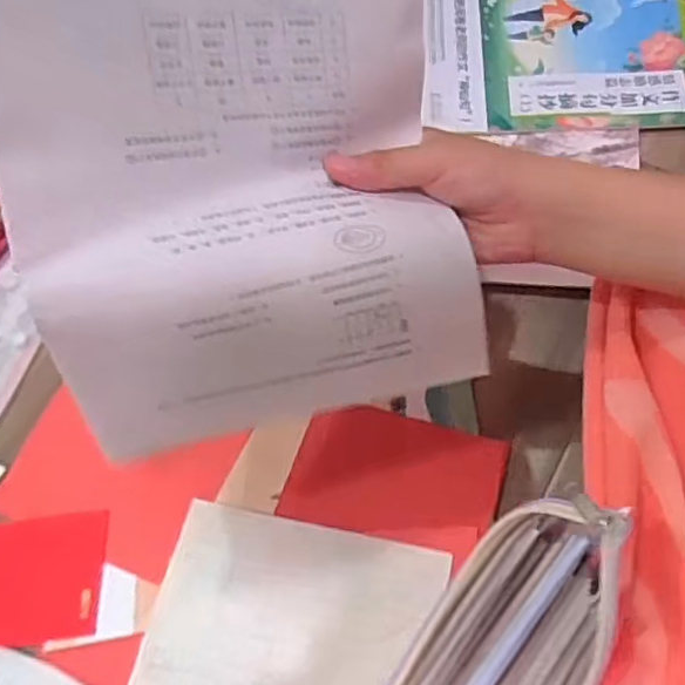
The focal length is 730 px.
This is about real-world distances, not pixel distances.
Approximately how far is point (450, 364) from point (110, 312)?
0.16 m

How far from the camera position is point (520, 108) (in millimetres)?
603

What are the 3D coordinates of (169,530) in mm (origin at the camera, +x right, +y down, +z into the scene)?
(-108, 124, 548)

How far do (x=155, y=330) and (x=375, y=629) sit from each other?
0.863 ft

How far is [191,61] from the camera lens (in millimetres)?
347

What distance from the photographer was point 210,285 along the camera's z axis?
1.140ft

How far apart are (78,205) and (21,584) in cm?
32.6

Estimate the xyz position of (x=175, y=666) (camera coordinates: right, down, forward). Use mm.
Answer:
(-94, 197, 505)

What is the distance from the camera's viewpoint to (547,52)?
0.62 meters

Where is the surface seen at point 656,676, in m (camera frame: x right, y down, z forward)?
(0.162, 0.170, 0.360)

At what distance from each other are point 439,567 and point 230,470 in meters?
0.16

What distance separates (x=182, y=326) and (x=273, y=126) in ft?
0.34

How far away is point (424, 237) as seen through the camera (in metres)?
0.37

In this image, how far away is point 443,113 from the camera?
2.006 ft

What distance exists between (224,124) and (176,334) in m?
0.10

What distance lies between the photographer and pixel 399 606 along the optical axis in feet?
1.63

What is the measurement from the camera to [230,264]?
0.35 metres

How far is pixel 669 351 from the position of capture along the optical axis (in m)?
0.39
